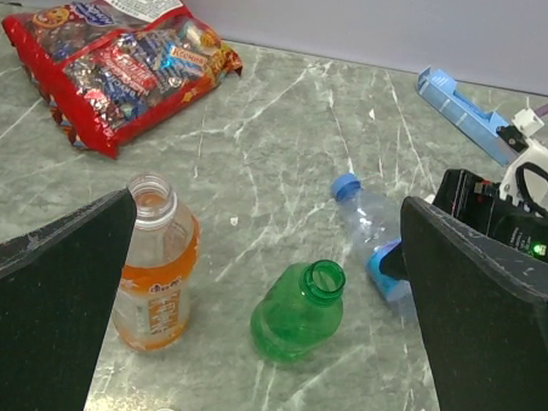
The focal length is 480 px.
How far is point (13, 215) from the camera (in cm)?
45.5
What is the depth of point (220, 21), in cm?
65.1
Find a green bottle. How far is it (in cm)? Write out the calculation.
Pixel: (298, 314)
Edge pixels: (273, 286), (330, 335)
Apparent size = sqrt((330 - 273)^2 + (335 - 286)^2) = 75 px
Real size: about 5.7 cm
Depth = focal length * real size / apparent size = 480 * 5.7 / 75 = 36.5 cm
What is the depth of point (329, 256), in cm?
50.9
